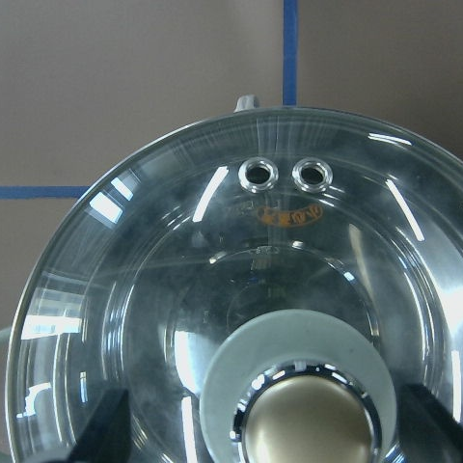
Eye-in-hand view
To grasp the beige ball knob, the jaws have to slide right.
